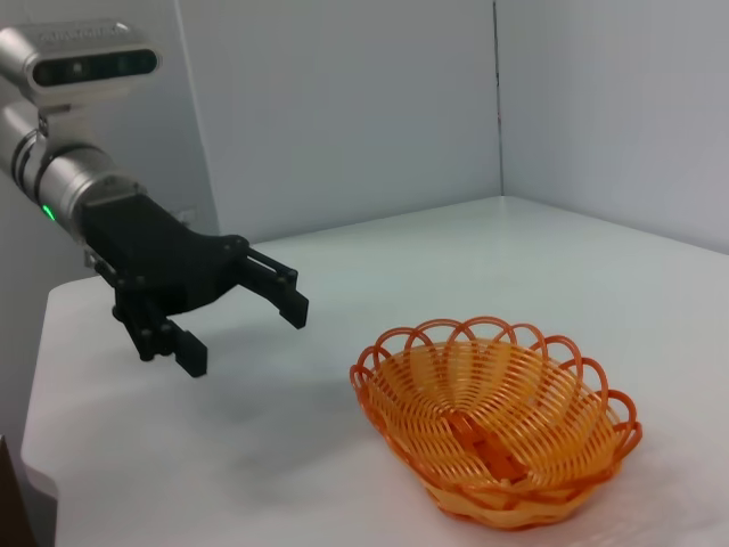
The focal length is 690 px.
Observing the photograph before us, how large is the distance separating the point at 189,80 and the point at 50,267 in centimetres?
52.4

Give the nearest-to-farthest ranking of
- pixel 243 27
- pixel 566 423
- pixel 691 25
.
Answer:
pixel 566 423
pixel 691 25
pixel 243 27

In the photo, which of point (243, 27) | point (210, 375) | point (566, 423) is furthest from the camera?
point (243, 27)

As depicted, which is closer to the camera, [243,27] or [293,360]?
[293,360]

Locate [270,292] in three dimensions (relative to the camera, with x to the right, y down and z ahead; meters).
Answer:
(-0.060, 0.010, 0.408)

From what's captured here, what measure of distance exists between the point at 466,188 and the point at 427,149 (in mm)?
81

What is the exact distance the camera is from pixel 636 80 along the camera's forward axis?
69.9 cm

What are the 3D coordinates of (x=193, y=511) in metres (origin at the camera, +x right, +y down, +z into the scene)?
(-0.092, 0.122, 0.358)

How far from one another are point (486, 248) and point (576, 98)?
21.4cm

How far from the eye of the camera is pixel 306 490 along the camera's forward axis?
14.29 inches

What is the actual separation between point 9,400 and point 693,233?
43.20 inches

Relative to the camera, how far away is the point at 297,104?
0.848 meters

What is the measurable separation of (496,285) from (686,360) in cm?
20.3

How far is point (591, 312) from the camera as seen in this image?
0.538 meters

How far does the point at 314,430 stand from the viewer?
16.55 inches

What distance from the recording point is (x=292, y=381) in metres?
0.487

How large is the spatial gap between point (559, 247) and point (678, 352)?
25.9 cm

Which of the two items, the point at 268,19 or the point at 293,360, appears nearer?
the point at 293,360

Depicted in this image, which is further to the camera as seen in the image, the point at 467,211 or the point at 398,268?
the point at 467,211

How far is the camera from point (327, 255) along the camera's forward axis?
77.7 centimetres

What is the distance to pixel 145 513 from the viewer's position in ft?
1.186

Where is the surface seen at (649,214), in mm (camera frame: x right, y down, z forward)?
(288, -63, 721)

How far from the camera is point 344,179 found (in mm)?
894
